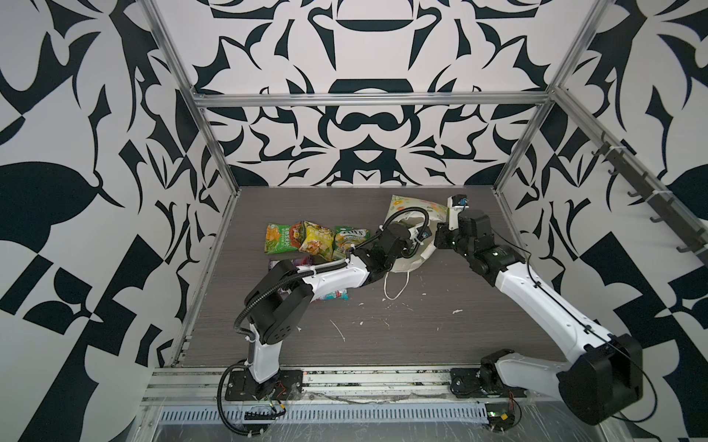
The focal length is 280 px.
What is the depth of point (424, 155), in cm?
116.9
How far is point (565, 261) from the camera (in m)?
0.890
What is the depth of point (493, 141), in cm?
111.2
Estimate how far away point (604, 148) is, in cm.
71.0
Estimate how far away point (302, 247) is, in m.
0.960
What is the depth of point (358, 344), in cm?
82.9
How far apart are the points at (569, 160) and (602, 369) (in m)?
0.705
